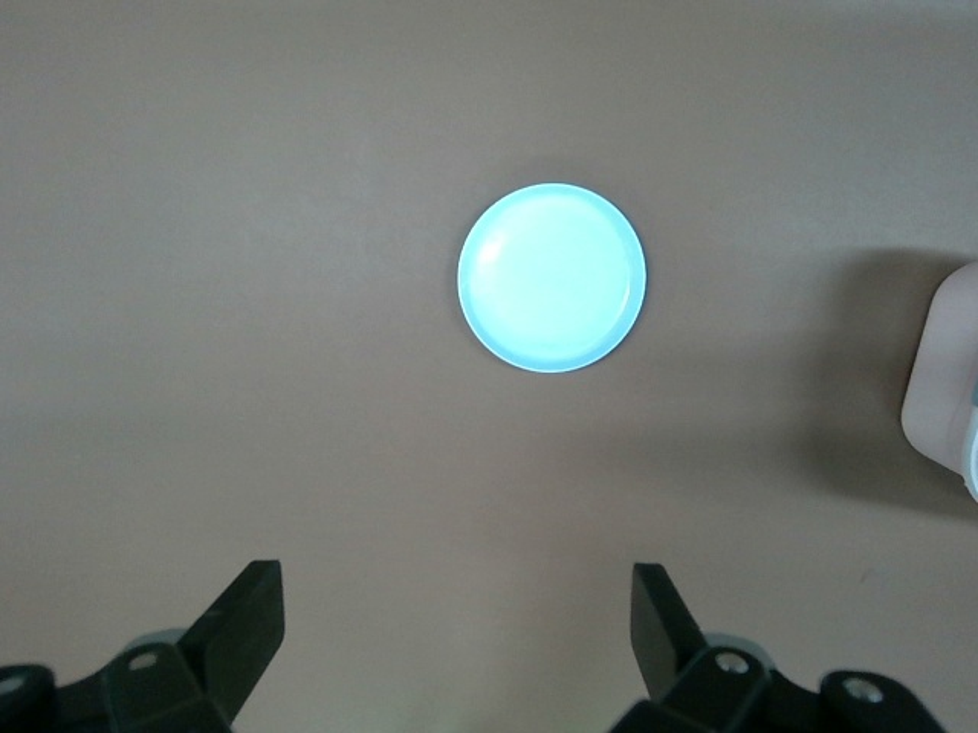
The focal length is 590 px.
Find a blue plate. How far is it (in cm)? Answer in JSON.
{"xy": [552, 263], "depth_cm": 59.7}
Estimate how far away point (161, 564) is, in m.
0.69
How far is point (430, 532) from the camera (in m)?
0.66
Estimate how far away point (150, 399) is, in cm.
65.7
